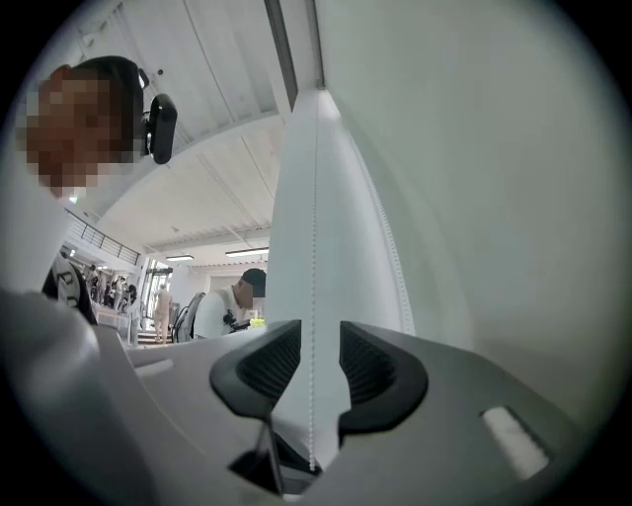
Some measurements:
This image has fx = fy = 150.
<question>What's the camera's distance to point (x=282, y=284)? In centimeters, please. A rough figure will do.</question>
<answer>20</answer>
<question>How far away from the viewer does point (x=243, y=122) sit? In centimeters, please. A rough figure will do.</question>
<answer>107</answer>
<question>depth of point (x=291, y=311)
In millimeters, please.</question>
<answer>185</answer>
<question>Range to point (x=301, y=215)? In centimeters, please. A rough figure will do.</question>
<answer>24</answer>
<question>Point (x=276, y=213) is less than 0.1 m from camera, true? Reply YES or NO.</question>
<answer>NO</answer>
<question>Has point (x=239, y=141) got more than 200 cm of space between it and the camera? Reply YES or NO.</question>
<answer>NO</answer>
